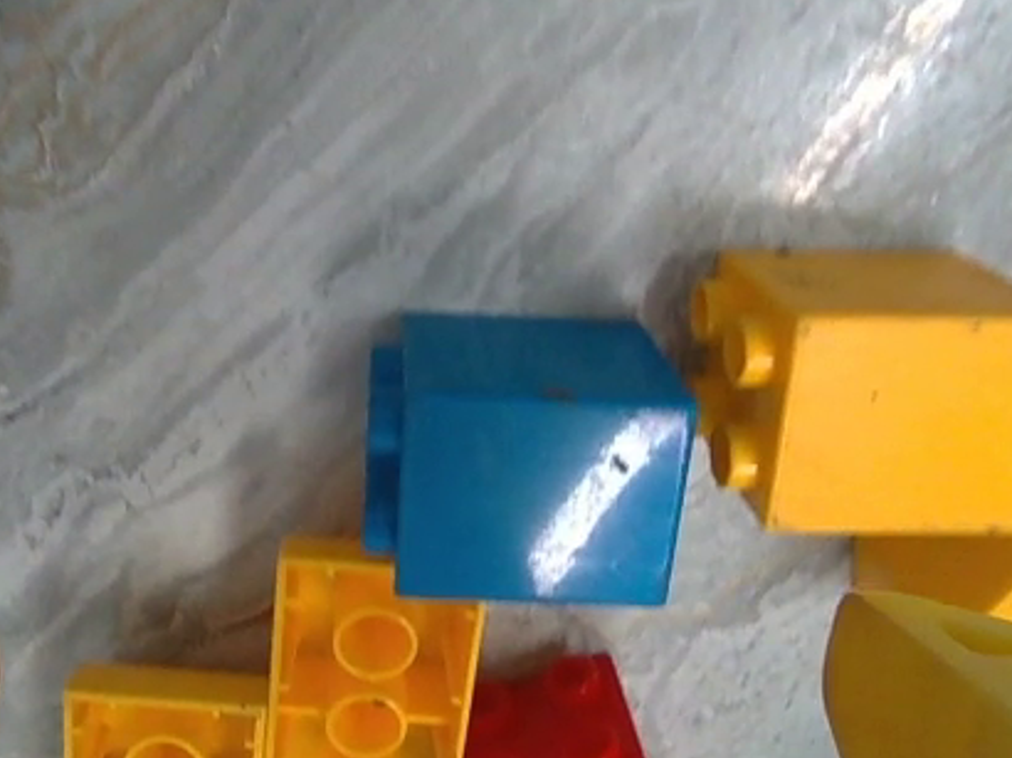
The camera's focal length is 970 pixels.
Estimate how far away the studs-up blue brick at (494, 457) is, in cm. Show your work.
Actual size ≈ 4.3 cm
Edge pixels: (369, 452), (687, 466)
Apparent size = √((687 - 369)² + (466 - 452)²) = 318 px
Depth = focal length × actual size / apparent size = 970 × 4.3 / 318 = 13.1 cm
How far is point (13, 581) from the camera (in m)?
0.170
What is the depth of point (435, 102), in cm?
14.4
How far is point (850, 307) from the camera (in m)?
0.126
